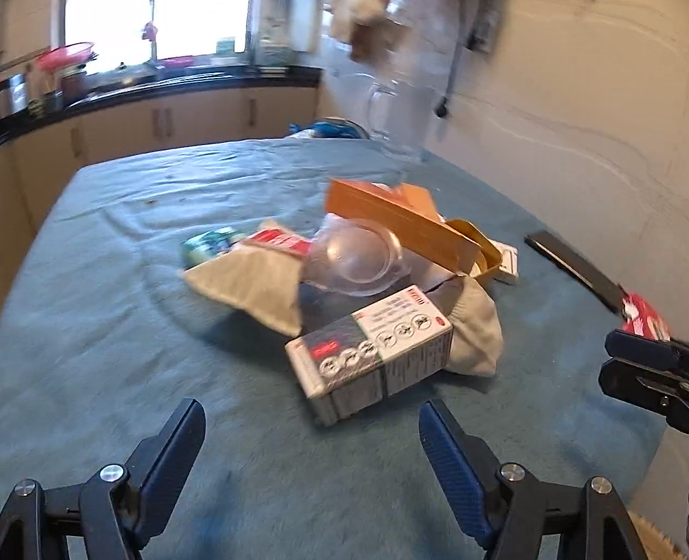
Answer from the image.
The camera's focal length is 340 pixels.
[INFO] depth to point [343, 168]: 49.6 cm.
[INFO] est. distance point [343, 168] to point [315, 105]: 114.7 cm.
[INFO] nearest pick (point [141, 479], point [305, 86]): Point [141, 479].
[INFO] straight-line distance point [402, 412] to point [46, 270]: 31.8 cm.
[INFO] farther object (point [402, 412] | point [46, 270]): Point [46, 270].
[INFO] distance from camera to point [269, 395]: 16.9 cm.
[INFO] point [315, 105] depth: 142.8 cm.
